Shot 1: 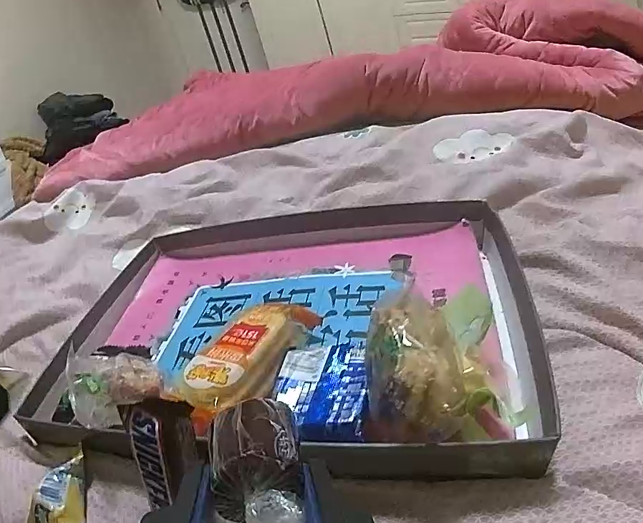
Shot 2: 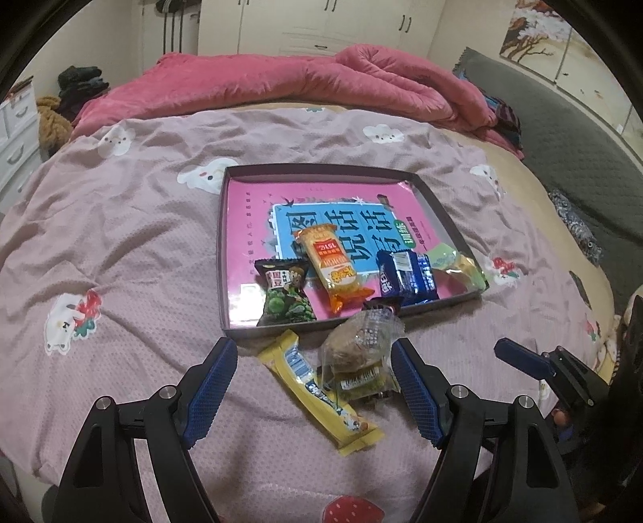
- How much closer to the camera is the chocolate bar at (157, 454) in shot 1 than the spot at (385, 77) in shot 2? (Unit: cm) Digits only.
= 53.9
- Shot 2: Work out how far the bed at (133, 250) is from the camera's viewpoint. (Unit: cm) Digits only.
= 22.4
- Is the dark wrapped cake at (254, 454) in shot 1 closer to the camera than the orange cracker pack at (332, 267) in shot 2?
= yep
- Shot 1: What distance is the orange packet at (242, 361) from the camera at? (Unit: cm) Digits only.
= 22.7
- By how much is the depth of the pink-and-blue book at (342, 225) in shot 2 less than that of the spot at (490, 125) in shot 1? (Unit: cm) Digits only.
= 19.3
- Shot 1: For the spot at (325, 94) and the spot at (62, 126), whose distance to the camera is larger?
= spot at (62, 126)
